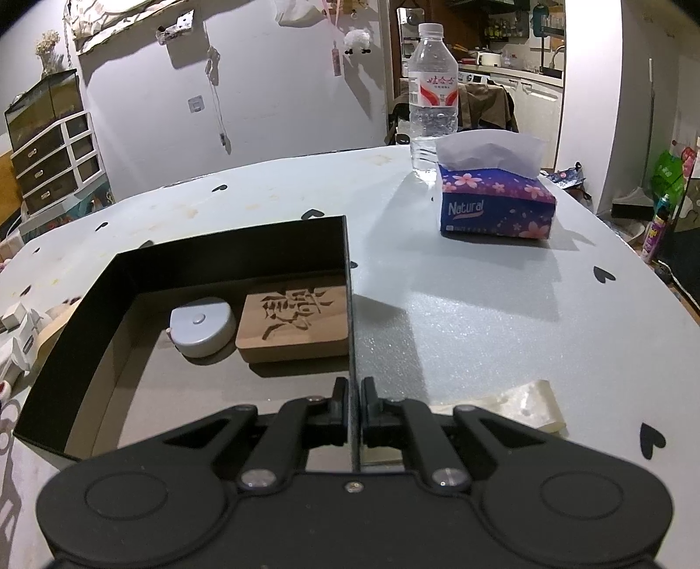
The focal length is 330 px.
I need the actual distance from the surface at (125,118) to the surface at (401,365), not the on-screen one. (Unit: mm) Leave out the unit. 1297
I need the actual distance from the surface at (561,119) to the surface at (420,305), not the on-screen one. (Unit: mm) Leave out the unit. 1805
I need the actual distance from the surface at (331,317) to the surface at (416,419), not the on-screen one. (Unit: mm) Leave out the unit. 131
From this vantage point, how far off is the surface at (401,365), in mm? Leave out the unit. 200
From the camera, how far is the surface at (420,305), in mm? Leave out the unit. 239
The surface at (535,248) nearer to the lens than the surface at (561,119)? Yes.
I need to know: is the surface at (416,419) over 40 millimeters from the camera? Yes.
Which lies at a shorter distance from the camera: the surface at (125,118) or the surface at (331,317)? surface at (331,317)
